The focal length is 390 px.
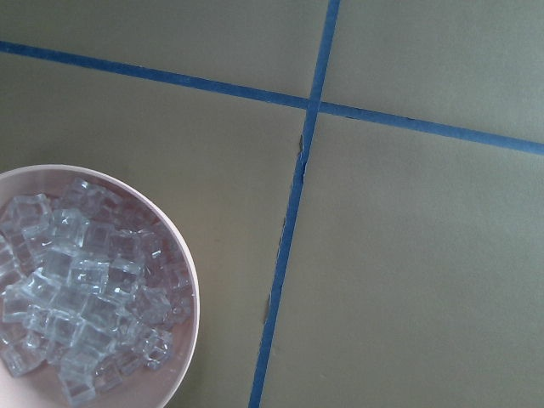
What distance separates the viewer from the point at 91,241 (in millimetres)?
309

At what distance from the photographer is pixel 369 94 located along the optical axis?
1.187 feet

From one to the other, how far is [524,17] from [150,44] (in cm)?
34.5

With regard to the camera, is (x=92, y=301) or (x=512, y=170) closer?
(x=92, y=301)

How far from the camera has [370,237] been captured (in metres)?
0.364

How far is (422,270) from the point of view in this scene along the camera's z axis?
36.4 cm

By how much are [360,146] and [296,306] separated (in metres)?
0.160

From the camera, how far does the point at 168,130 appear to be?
0.365 m

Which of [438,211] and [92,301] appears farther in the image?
[438,211]

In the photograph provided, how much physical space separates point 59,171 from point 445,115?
12.78 inches

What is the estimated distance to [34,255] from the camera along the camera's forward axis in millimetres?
309

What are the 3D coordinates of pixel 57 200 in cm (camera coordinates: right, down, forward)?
(-17.1, -0.2, 31.1)

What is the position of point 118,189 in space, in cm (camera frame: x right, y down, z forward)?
(-12.1, -1.0, 30.8)

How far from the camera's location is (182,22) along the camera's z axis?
36.3 centimetres

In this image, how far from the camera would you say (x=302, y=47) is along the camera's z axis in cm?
36.2

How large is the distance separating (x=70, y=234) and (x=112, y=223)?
0.032 m

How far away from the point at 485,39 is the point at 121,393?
442mm

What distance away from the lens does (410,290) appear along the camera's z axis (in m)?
0.365

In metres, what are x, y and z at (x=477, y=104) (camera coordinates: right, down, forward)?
(0.187, -0.090, 0.361)

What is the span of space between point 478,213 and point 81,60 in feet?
1.296
